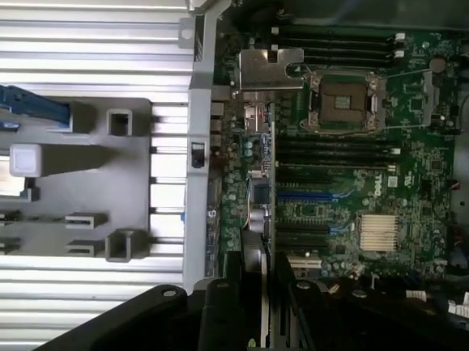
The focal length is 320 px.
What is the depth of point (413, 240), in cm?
39.2
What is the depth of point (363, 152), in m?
0.384
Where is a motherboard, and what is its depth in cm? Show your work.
Pixel: (360, 155)
Endpoints: (330, 276), (338, 28)
Size in pixels = sqrt((338 - 330)**2 + (276 - 28)**2) = 248 px
Real size ~ 30.0 cm
Depth = focal length * real size / size in pixels = 320 * 30.0 / 248 = 38.7 cm
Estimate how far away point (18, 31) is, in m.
0.409
